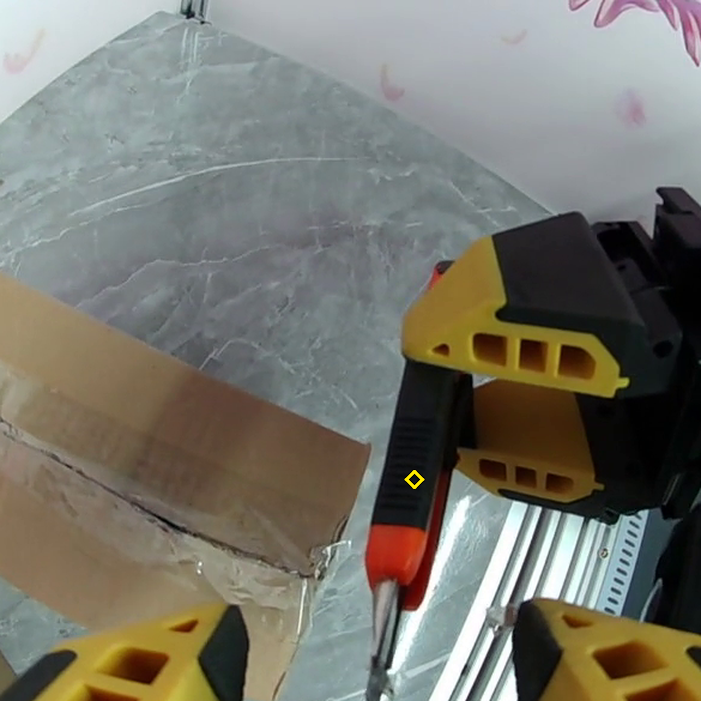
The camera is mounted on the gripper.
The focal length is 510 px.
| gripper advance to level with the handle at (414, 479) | 4 centimetres |
